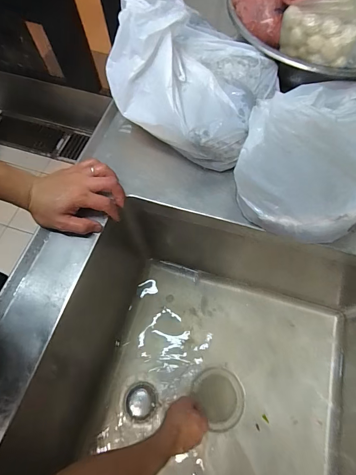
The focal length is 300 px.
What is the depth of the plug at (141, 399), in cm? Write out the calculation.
Edges: (141, 382), (141, 421)
Actual size ≈ 8.5 cm
Size in the image = 421 − 382 = 39 px
Distance from the camera = focal length × actual size ÷ size in the image = 300 × 8.5 ÷ 39 = 65.4 cm
